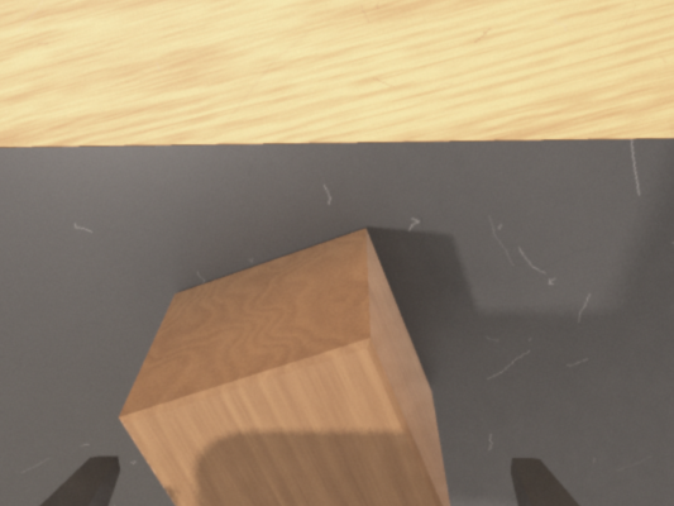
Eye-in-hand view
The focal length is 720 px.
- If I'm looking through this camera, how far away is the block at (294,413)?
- Approx. 15.1 cm.
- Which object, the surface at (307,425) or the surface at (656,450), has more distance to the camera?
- The surface at (656,450).
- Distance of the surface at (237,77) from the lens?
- Approx. 17.9 cm.
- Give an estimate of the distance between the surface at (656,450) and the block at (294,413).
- Approx. 13.5 cm.
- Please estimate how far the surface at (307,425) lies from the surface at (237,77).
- Approx. 8.6 cm.
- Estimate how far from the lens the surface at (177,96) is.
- Approx. 18.1 cm.
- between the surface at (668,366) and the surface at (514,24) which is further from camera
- The surface at (668,366).
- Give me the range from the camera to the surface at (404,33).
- Approx. 17.4 cm.
